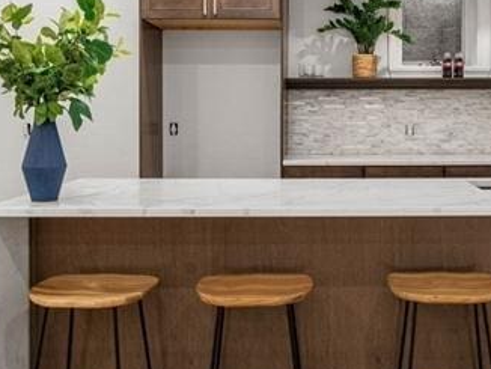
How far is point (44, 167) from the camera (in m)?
2.441
